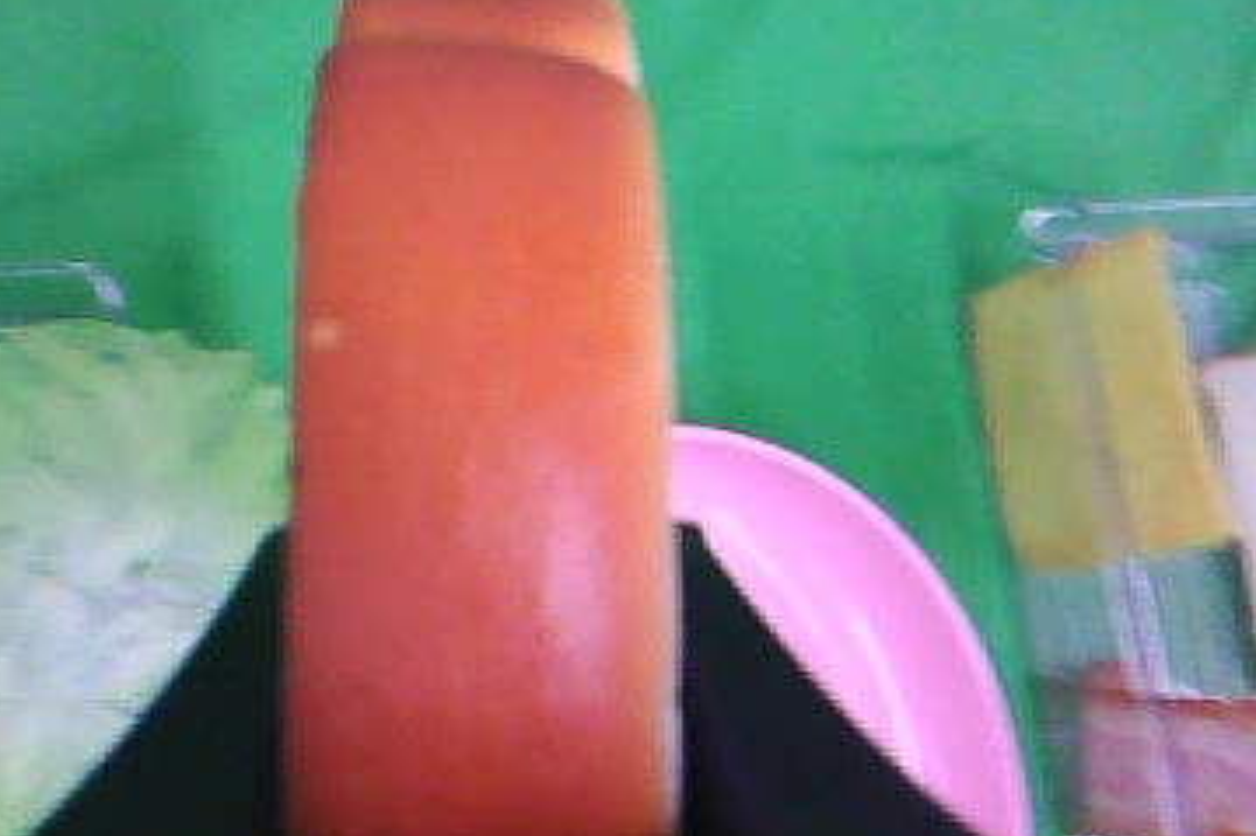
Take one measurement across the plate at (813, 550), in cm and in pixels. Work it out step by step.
True size ~ 13.2 cm
Edge pixels: (702, 429), (1027, 795)
Size in pixels = sqrt((1027 - 702)**2 + (795 - 429)**2) = 489 px
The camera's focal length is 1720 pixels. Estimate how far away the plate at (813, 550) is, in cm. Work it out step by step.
Depth = focal length * true size / size in pixels = 1720 * 13.2 / 489 = 46.4 cm
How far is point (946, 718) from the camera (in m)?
0.46
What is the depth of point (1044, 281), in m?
0.50
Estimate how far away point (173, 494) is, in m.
0.34
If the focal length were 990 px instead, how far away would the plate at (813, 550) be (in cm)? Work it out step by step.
Depth = focal length * true size / size in pixels = 990 * 13.2 / 489 = 26.7 cm
